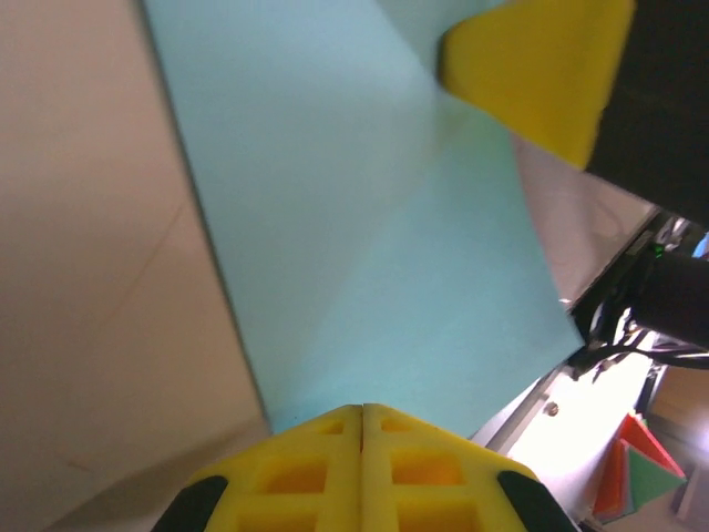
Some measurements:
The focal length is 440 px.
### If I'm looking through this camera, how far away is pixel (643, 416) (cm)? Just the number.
72.8

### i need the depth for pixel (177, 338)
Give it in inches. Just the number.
3.1

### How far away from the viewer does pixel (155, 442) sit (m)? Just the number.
0.082

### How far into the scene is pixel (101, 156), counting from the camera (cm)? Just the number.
6.1

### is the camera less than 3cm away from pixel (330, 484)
nope

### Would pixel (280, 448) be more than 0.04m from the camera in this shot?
yep

